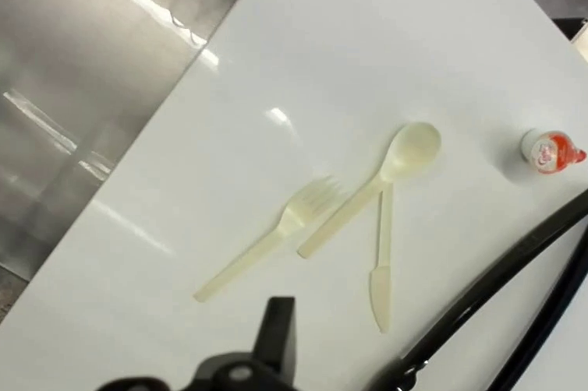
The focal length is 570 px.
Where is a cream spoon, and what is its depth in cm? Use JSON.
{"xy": [414, 148], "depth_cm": 44.6}
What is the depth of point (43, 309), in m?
0.45
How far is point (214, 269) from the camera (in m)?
0.46
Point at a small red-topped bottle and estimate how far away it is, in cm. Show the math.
Pixel: (551, 151)
Endpoints: (553, 131), (553, 173)
Size in pixels = 173 - 131 = 42 px
Real size ≈ 3.2 cm
Depth = focal length · real size / size in pixels = 570 · 3.2 / 42 = 43.4 cm
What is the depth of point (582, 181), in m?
0.48
